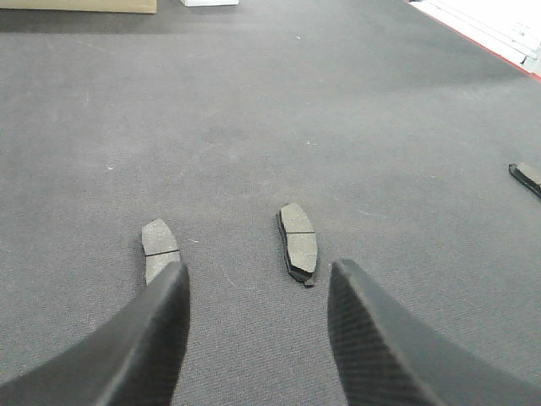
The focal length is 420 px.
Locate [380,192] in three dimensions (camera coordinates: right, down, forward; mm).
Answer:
(159, 8, 540)

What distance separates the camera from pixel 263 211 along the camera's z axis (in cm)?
48.7

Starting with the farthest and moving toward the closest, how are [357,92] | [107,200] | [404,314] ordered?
1. [357,92]
2. [107,200]
3. [404,314]

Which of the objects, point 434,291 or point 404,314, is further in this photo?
point 434,291

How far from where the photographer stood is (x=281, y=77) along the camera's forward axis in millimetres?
762

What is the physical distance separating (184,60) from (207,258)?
18.40 inches

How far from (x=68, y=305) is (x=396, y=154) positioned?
1.529 feet

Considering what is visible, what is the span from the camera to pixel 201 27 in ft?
2.96

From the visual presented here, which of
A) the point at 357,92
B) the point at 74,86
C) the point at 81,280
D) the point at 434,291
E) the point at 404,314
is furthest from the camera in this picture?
the point at 357,92

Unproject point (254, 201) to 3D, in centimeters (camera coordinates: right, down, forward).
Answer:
(-0.4, 1.9, 49.8)

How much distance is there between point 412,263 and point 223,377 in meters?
0.24

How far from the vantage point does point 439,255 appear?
46.7 centimetres

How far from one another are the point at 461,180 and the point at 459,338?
259 mm

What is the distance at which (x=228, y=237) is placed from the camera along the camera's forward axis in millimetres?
451

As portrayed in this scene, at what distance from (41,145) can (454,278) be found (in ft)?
1.68

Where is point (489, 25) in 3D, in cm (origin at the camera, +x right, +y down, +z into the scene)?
(57.5, -39.8, 103.7)

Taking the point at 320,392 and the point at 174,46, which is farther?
the point at 174,46

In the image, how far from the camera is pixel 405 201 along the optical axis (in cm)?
53.2

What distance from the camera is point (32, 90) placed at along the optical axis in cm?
63.1

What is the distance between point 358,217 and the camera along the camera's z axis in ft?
1.63

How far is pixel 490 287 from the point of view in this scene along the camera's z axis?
44.2 cm

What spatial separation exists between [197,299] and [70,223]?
0.535ft

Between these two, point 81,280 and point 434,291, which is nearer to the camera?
point 81,280
